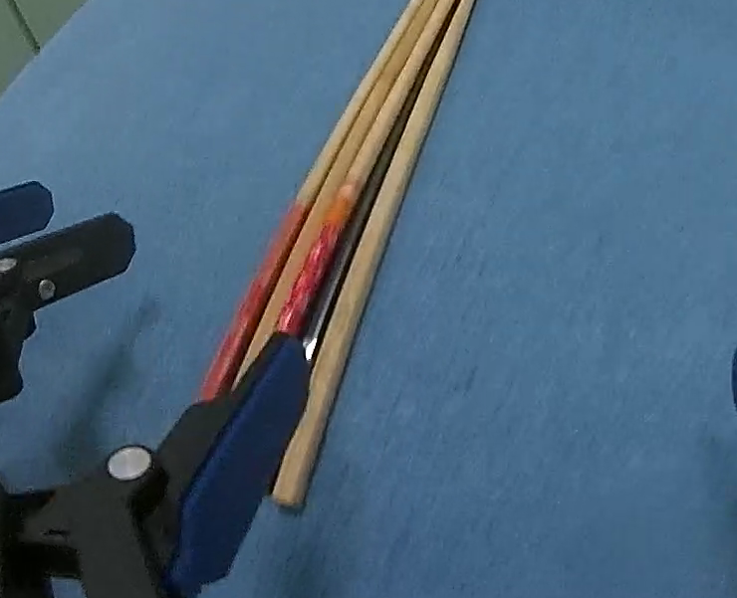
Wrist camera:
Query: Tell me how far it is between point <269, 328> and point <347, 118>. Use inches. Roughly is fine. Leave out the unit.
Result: 3
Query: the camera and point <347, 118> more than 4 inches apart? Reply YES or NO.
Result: YES
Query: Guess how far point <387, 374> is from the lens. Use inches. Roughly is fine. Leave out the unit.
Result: 6
